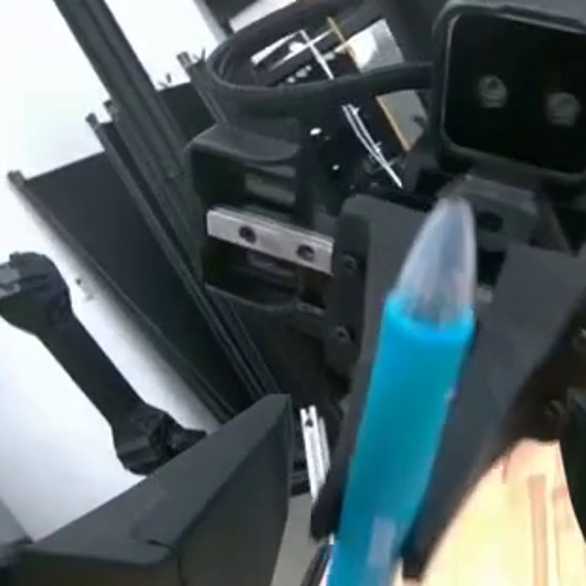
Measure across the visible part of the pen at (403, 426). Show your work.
Real span: about 1.3 cm
Edge pixels: (363, 418), (442, 435)
Span in pixels = sqrt((442 - 363)^2 + (435 - 418)^2) = 81 px
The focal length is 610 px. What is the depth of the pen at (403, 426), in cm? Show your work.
Distance from the camera = focal length * real span / span in pixels = 610 * 1.3 / 81 = 9.8 cm
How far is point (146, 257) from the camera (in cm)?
307.9
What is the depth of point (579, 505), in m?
0.10
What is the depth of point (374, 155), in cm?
341.0
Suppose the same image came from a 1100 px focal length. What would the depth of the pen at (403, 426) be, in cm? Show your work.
Distance from the camera = focal length * real span / span in pixels = 1100 * 1.3 / 81 = 17.7 cm
